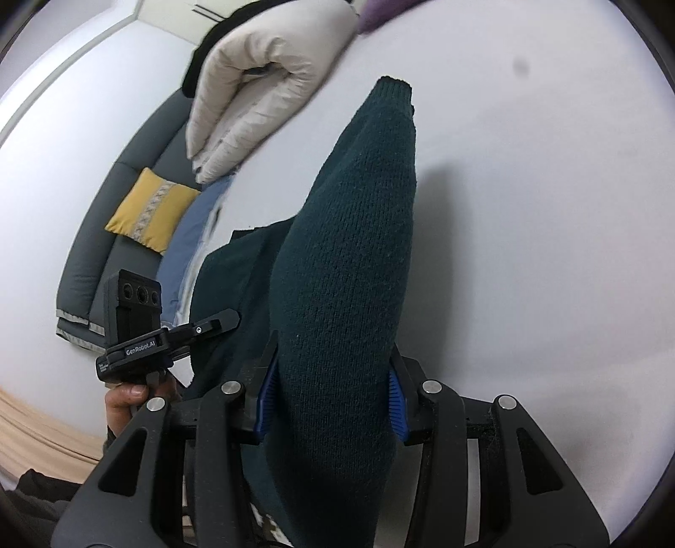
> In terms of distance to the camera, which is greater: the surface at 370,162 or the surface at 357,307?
The surface at 370,162.
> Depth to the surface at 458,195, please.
Roughly 174 millimeters.
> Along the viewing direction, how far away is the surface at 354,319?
Roughly 93 millimeters.
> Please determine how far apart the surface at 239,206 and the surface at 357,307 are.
Roughly 664 millimeters.
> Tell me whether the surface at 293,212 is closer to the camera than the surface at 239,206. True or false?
True.
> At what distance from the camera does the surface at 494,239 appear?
Roughly 140 millimeters.
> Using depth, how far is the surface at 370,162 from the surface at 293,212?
Roughly 289 millimeters.
